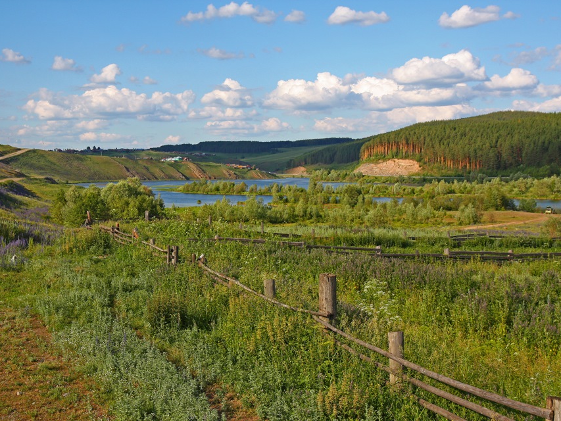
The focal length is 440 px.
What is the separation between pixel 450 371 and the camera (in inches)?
239

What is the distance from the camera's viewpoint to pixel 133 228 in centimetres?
2037

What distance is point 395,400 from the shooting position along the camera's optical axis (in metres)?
5.74

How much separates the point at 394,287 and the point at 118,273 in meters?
8.40

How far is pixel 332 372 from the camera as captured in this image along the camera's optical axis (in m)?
6.26

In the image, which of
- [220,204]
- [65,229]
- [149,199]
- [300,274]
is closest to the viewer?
[300,274]

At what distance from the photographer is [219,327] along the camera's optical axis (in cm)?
862

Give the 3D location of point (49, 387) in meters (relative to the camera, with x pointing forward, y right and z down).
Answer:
(7.00, -3.70, 2.85)

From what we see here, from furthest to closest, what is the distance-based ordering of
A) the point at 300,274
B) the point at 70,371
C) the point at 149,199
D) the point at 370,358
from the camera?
the point at 149,199, the point at 300,274, the point at 70,371, the point at 370,358

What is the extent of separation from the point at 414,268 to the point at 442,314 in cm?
308

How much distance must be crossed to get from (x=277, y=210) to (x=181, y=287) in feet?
156

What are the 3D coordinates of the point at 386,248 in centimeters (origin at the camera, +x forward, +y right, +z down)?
(2495, 591, 216)

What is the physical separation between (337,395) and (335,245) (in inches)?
824

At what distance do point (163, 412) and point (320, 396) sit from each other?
218 cm

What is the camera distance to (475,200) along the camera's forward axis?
65.0 m

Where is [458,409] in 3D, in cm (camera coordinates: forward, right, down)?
(539, 214, 239)

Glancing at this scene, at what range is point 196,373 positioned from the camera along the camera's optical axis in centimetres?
725

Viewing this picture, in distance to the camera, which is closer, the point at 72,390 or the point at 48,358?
the point at 72,390

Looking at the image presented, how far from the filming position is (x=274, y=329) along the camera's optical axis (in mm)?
7437

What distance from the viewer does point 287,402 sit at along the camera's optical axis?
609 centimetres

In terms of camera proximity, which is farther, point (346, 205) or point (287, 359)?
point (346, 205)

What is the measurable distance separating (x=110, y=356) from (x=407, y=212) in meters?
51.4

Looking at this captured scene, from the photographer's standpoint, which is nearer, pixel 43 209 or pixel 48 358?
pixel 48 358
